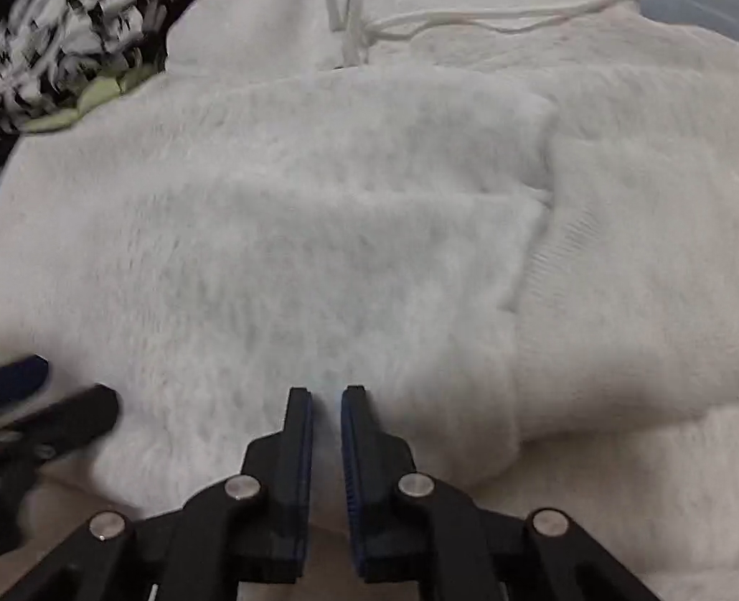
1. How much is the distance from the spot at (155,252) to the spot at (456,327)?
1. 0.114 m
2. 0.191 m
1
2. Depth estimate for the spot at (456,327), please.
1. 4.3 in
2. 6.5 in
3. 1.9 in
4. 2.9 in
1
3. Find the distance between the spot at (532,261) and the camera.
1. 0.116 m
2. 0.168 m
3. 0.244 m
1
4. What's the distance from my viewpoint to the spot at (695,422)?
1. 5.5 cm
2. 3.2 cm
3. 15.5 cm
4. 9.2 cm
4
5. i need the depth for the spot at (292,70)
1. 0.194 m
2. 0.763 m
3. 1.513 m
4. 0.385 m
1
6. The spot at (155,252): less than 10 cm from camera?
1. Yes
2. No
2
